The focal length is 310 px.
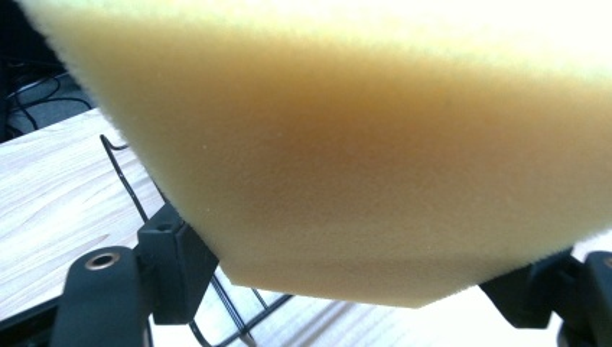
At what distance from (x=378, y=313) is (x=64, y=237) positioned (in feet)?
0.829

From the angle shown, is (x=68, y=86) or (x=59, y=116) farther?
(x=68, y=86)

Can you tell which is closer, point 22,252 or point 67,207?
point 22,252

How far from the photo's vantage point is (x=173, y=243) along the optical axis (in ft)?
0.227

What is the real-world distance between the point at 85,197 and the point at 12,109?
164.2cm

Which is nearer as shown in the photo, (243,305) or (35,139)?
(243,305)

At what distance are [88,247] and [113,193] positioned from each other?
0.053 metres

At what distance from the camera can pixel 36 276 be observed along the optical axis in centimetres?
23.2

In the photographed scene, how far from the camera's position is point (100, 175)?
292mm

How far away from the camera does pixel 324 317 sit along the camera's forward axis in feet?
0.694

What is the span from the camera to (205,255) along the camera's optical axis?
0.081 meters

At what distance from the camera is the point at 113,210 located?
26.8 centimetres

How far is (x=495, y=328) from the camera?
0.204 meters

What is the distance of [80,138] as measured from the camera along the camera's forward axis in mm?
325

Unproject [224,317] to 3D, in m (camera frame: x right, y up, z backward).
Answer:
(-0.056, -0.097, -0.212)

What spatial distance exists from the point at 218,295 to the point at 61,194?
18.2cm

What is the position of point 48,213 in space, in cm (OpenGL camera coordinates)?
(-22.2, -3.4, -26.7)

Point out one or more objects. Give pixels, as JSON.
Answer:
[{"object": "yellow sponge", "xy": [347, 145]}]
